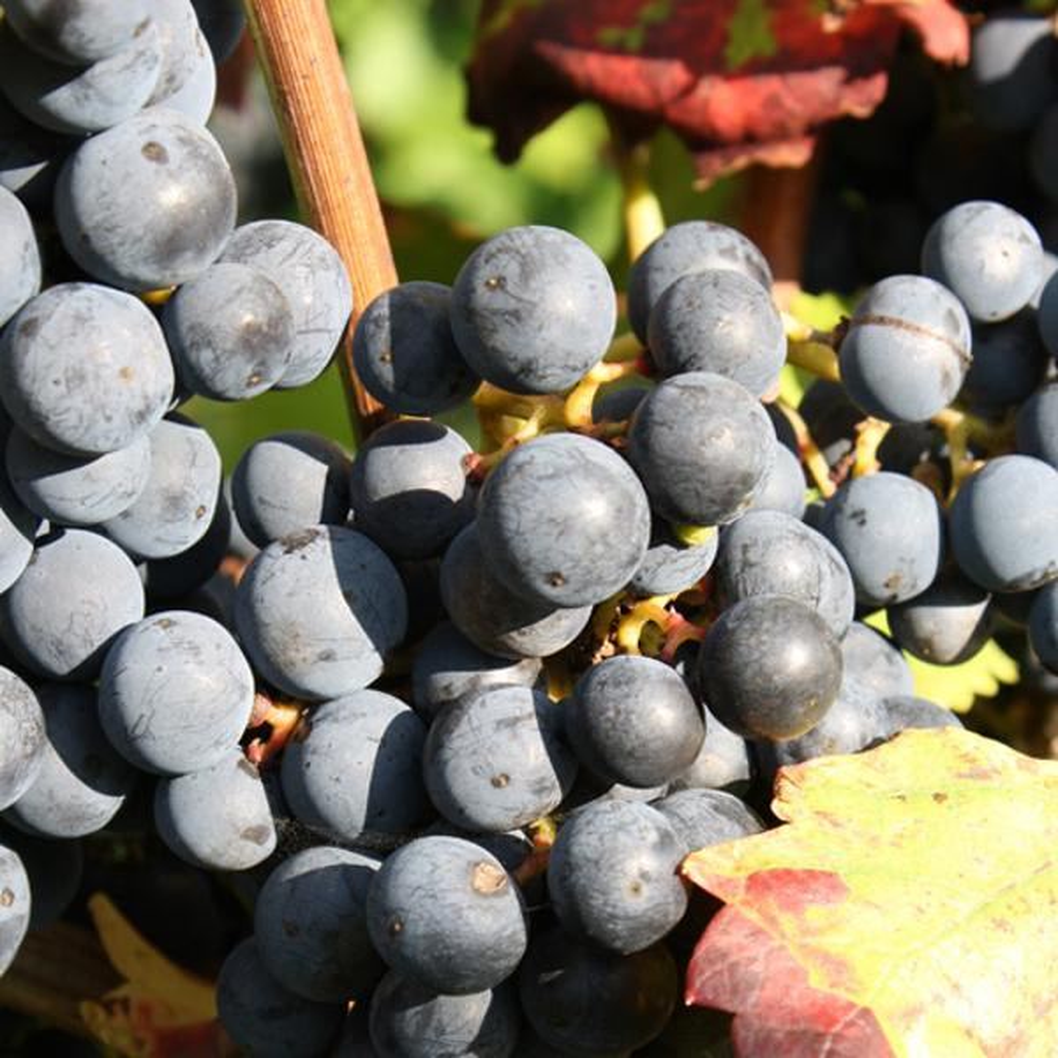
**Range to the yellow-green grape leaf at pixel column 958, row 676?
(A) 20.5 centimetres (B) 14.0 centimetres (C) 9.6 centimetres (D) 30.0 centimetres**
(D)

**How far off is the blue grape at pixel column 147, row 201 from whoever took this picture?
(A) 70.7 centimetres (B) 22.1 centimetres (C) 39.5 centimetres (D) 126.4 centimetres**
(B)

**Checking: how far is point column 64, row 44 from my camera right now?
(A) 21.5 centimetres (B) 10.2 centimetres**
(A)

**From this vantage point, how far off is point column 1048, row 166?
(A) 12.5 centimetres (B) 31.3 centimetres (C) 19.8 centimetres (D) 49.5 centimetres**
(B)

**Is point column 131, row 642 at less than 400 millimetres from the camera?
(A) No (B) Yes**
(B)

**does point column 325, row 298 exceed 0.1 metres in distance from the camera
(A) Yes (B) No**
(A)

